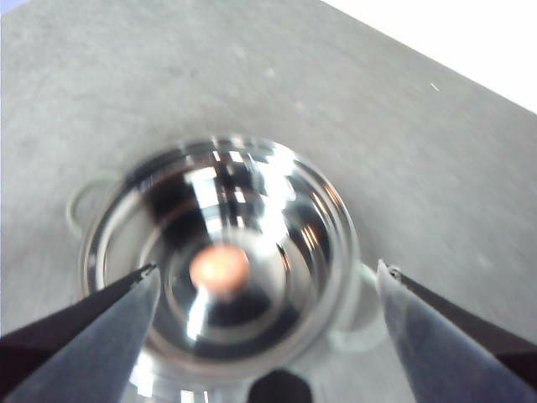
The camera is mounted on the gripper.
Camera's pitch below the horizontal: 64°
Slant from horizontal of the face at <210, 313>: 3°
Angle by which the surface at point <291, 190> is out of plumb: 17°
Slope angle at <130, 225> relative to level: 65°
